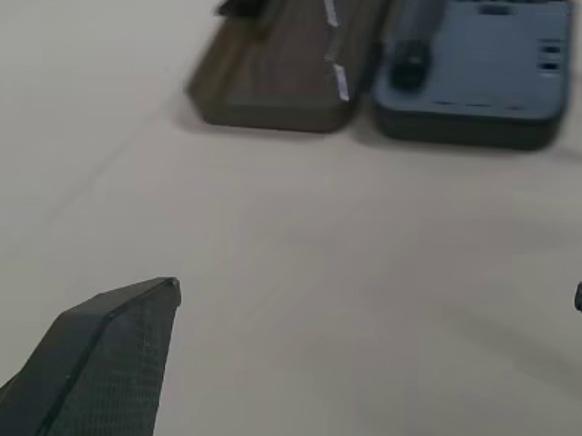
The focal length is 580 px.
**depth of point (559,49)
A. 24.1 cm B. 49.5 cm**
A. 24.1 cm

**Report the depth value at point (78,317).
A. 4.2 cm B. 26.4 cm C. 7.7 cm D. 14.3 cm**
C. 7.7 cm

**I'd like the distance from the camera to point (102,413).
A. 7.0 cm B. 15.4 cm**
A. 7.0 cm

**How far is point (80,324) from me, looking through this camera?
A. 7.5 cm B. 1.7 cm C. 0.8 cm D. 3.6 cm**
A. 7.5 cm

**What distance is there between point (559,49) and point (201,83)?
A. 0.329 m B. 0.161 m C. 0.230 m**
B. 0.161 m

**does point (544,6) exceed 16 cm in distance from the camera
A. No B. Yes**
B. Yes

